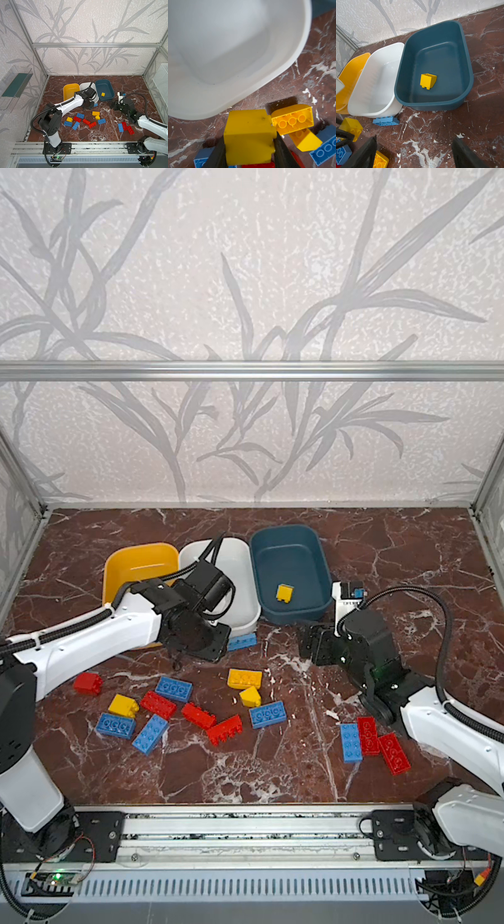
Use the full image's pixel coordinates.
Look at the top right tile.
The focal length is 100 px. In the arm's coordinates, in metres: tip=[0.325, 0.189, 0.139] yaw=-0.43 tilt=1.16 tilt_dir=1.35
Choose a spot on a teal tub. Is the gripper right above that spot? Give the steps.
Teal tub: at (435, 105)
Going straight down, the gripper lands at: (440, 152)
Error right in the image ~ 0.013 m (as if seen from straight overhead; perspective puts the point's pixel left of the landing spot)
Error up in the image ~ 0.064 m
Image right, in the arm's axes = (cos(yaw), sin(yaw)) = (cos(-0.43), sin(-0.43)) = (0.909, -0.417)
Image up, in the arm's axes = (-sin(yaw), cos(yaw)) = (0.417, 0.909)
Move = error right * image right + error up * image up = 0.013 * (0.909, -0.417) + 0.064 * (0.417, 0.909) = (0.039, 0.053) m
Goal = tip + move = (0.325, 0.189) + (0.039, 0.053) = (0.364, 0.242) m
Length of the move = sqrt(0.039**2 + 0.053**2) = 0.066 m
Lined up (within 0.02 m)? 0.066 >= 0.02, so no
